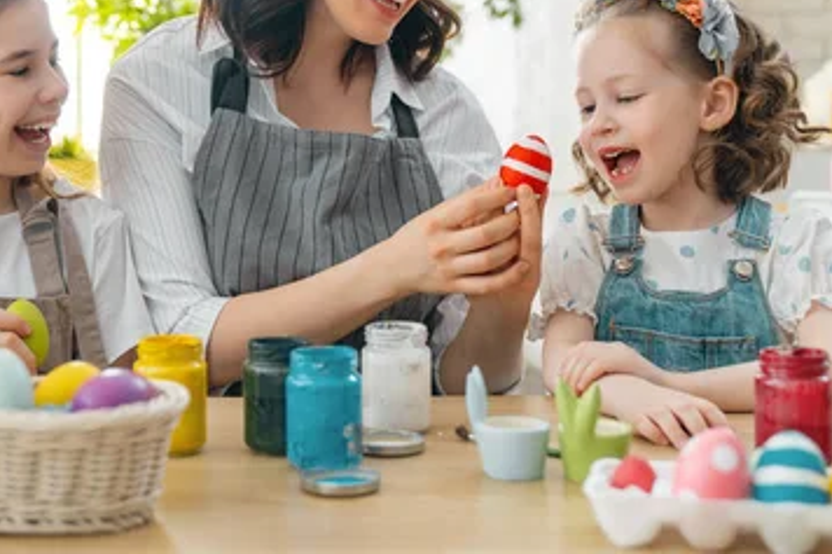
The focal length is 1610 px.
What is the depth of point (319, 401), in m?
1.437
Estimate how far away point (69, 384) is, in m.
1.327
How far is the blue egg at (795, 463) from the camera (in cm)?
124.3
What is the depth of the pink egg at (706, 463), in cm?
124.5
